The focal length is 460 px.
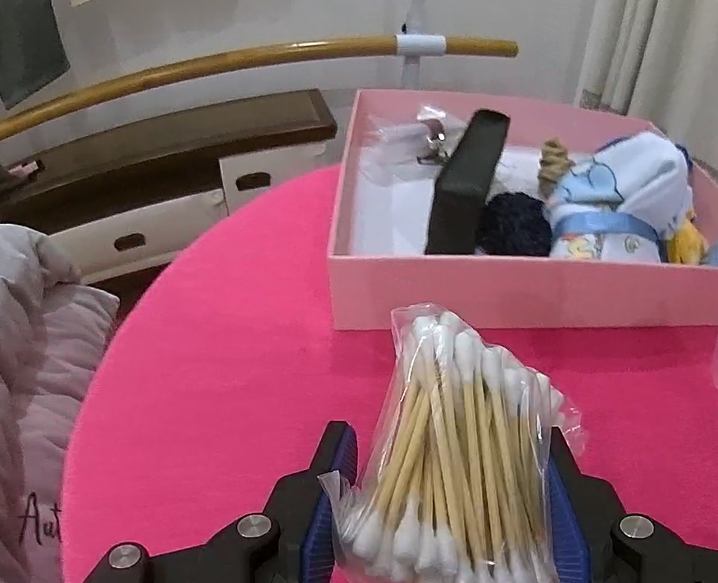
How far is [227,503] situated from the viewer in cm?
17.7

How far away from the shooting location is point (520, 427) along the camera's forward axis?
103 millimetres

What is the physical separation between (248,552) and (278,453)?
0.129 metres

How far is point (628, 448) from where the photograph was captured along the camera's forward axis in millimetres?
183

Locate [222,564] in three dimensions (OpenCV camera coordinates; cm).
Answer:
(-2.5, 4.5, 6.6)

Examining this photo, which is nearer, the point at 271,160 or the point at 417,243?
the point at 417,243

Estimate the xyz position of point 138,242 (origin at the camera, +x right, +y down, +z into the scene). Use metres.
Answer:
(-0.618, -0.142, 1.184)

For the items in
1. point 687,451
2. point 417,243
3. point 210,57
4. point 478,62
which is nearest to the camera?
point 687,451

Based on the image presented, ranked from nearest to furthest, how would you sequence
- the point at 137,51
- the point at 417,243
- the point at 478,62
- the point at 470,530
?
1. the point at 470,530
2. the point at 417,243
3. the point at 137,51
4. the point at 478,62

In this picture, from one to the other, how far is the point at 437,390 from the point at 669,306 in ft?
0.662

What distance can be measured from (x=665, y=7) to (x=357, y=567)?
1473 mm

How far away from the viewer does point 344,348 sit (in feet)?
0.774

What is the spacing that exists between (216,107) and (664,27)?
4.375ft

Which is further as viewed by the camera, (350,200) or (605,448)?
(350,200)

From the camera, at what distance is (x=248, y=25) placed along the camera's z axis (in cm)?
119.3

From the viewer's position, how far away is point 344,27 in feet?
4.178

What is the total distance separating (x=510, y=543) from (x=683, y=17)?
146.6 centimetres

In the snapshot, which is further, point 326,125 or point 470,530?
point 326,125

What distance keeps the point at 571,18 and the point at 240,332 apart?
171.9cm

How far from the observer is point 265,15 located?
3.892 feet

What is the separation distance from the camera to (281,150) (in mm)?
1144

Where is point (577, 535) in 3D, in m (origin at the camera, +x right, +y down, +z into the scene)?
(0.038, 0.044, 0.068)

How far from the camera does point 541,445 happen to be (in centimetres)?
10.2
